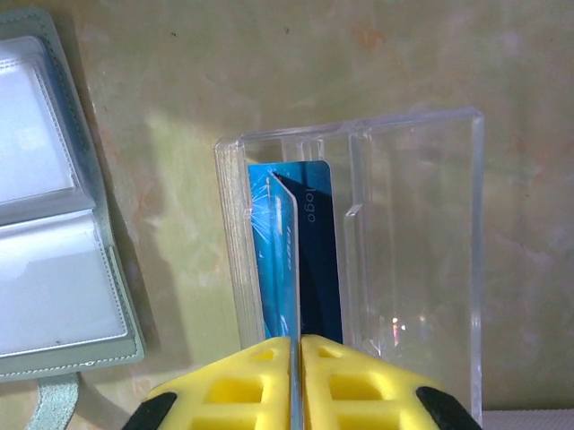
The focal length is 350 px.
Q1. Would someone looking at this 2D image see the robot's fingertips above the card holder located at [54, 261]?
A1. no

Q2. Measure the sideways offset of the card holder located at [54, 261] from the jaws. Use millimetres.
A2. 109 mm left

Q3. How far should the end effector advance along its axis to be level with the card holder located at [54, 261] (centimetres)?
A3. 6 cm

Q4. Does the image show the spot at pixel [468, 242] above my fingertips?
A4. yes

